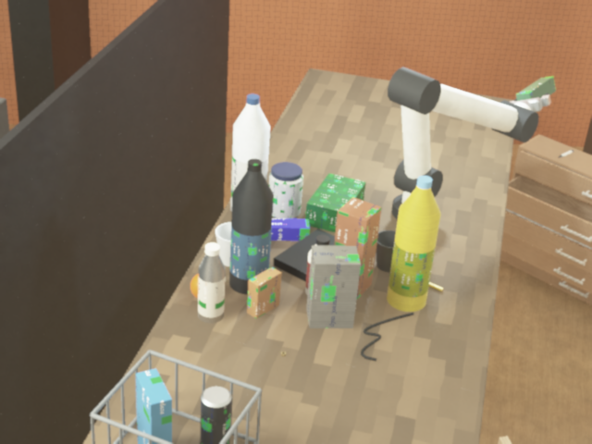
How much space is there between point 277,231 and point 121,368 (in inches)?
30.05

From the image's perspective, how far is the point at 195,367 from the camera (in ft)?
5.731

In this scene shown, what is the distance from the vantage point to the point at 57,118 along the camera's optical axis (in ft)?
6.830

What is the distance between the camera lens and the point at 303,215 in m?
2.463

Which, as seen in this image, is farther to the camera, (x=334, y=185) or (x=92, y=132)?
(x=334, y=185)

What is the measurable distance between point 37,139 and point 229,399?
70.9 centimetres

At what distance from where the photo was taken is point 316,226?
241.4 centimetres

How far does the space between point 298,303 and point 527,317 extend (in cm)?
182.5

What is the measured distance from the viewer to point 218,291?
2033 mm

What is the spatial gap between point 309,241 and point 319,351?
0.377 m

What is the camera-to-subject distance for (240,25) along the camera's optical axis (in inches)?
180.84

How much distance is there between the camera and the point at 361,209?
6.905ft

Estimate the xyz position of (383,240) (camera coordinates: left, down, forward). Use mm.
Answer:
(-205, 45, 2294)

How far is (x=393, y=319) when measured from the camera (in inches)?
83.25

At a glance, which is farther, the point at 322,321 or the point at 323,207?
the point at 323,207

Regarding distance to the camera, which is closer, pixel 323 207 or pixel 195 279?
pixel 195 279

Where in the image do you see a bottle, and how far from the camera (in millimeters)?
(211, 286), 2018 millimeters

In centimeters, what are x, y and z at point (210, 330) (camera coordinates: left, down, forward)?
(17.9, 22.8, 204.8)
